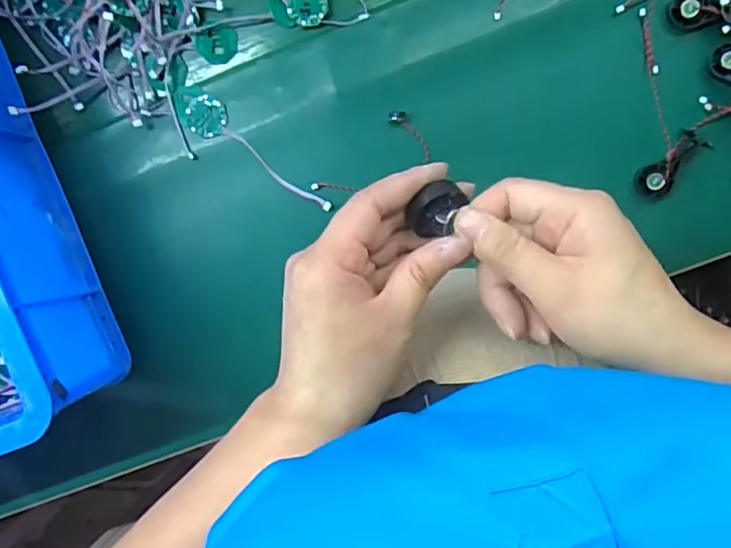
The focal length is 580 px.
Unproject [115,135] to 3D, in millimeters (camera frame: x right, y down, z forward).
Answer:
(-228, -126, 528)

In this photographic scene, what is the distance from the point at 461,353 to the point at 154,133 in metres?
0.36

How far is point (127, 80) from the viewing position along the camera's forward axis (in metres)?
0.51

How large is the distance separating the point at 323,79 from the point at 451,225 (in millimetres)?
284

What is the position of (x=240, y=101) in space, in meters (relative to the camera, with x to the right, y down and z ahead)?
(-0.108, -0.150, 0.504)

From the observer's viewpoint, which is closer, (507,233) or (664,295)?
(664,295)

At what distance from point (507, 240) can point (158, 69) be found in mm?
379

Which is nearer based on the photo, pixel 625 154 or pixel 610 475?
pixel 610 475

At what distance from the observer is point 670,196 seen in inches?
19.24

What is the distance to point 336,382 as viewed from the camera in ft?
0.78

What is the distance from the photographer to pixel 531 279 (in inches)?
9.71

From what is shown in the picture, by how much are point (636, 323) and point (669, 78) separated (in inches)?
13.47

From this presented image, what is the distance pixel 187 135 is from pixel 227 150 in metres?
0.04

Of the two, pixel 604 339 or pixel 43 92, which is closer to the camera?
pixel 604 339

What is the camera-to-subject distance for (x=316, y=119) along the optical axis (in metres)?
0.50

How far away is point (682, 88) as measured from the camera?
0.48m

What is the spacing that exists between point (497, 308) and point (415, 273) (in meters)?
0.04

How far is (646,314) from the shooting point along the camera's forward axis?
232mm

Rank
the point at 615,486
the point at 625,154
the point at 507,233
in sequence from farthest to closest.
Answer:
the point at 625,154, the point at 507,233, the point at 615,486

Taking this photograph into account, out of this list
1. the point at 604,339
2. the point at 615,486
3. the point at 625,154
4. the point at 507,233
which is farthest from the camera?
the point at 625,154

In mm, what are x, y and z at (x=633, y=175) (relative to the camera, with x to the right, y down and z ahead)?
(226, -83, 489)

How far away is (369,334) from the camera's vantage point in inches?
9.62

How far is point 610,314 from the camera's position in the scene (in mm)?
232
